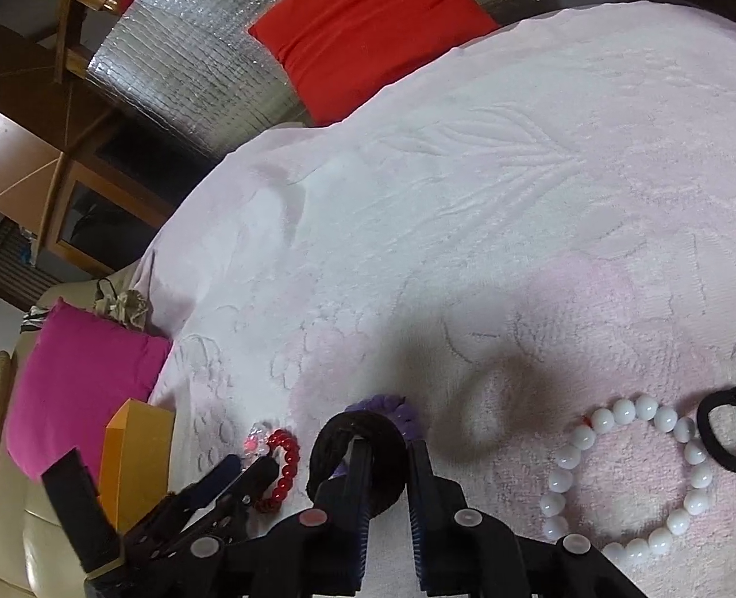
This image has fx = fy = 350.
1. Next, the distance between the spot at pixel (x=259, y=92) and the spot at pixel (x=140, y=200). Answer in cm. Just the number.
41.2
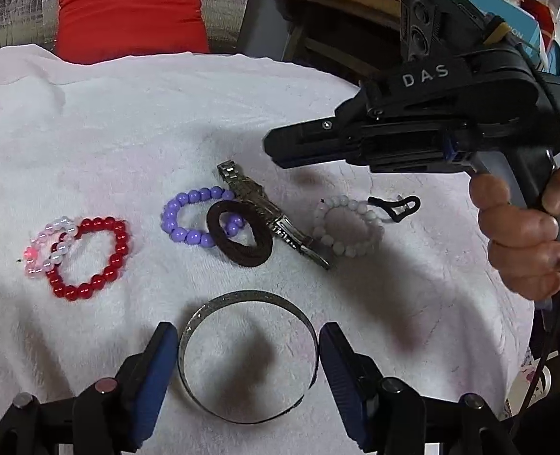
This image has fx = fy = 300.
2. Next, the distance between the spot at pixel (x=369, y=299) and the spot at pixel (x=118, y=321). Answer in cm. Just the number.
15.8
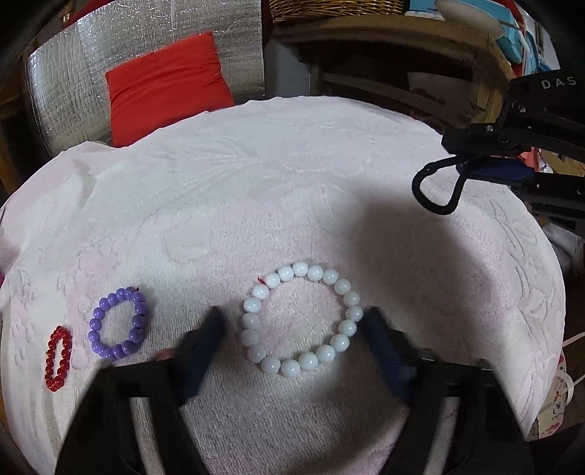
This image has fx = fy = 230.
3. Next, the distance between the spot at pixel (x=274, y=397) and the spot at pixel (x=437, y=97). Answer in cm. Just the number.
83.7
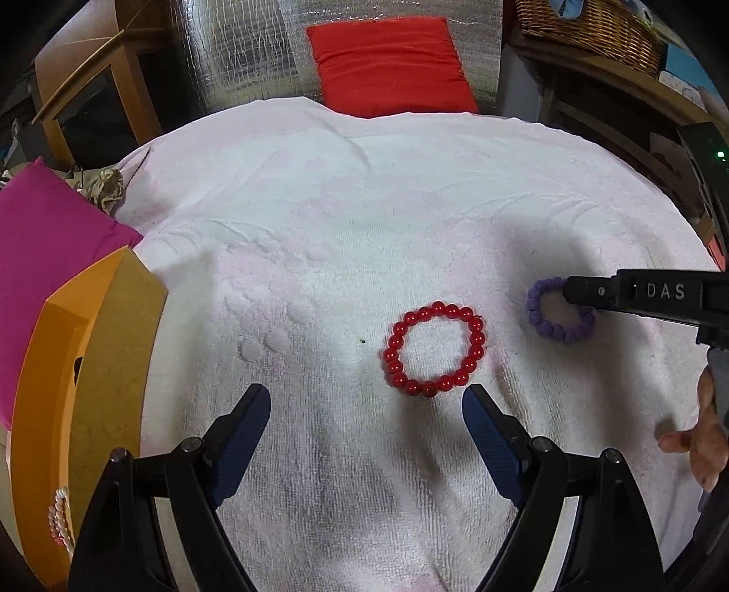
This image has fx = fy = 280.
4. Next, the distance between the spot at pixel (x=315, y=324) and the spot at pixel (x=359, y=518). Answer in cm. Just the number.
11.7
